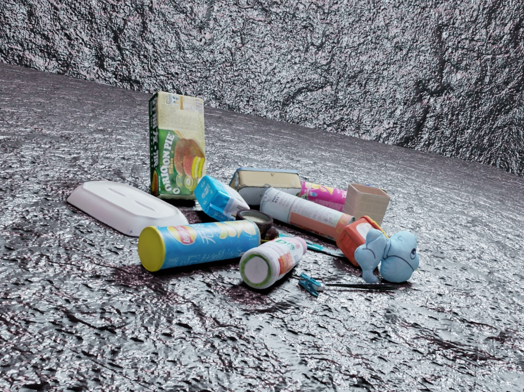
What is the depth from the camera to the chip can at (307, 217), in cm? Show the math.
Edge pixels: (261, 198), (343, 227)
Physical size parallel to the image plane ≈ 20.2 cm
Apparent size = √((343 - 261)² + (227 - 198)²) = 87 px
Focal length ≈ 520 px
Distance = focal length · physical size / apparent size = 520 · 20.2 / 87 = 120.7 cm
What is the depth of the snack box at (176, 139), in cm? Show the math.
Edge pixels: (176, 94), (178, 199)
Physical size parallel to the image plane ≈ 24.1 cm
Apparent size = √((178 - 176)² + (199 - 94)²) = 105 px
Distance = focal length · physical size / apparent size = 520 · 24.1 / 105 = 119.4 cm
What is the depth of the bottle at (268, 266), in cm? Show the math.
Edge pixels: (241, 275), (306, 246)
Physical size parallel to the image plane ≈ 12.8 cm
Apparent size = √((306 - 241)² + (275 - 246)²) = 71 px
Distance = focal length · physical size / apparent size = 520 · 12.8 / 71 = 93.7 cm
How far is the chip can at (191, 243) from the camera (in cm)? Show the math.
Edge pixels: (137, 251), (258, 230)
Physical size parallel to the image plane ≈ 21.0 cm
Apparent size = √((258 - 137)² + (251 - 230)²) = 123 px
Distance = focal length · physical size / apparent size = 520 · 21.0 / 123 = 88.8 cm
